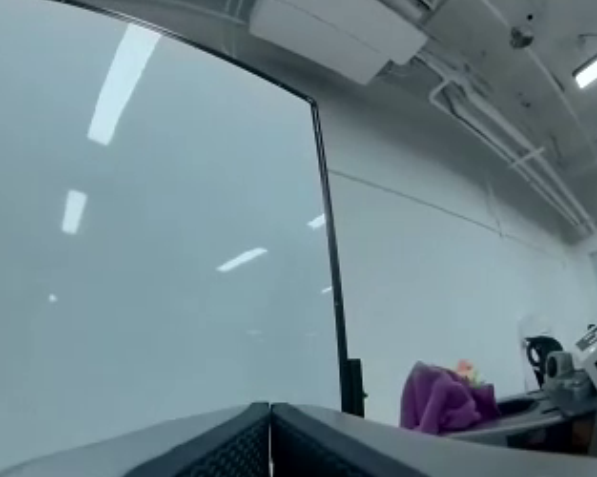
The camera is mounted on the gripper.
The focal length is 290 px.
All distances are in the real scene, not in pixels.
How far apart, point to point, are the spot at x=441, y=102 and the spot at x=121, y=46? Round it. ~220 centimeters
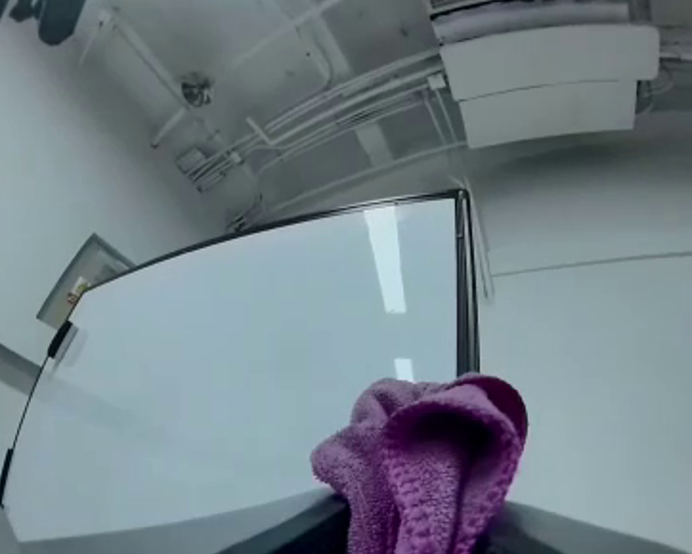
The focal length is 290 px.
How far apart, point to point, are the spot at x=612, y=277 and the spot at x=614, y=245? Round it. ~17 centimeters
